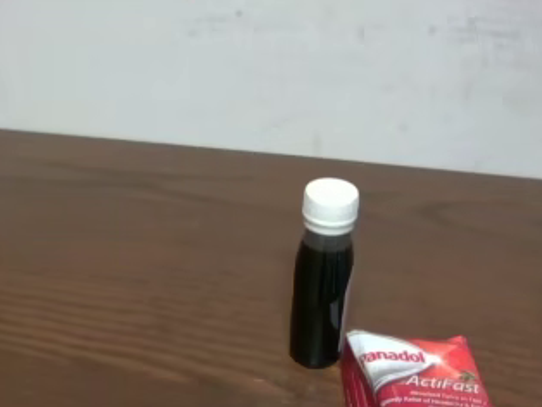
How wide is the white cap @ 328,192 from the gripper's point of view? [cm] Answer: 2.9 centimetres.
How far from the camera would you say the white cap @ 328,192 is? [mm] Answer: 302 millimetres.
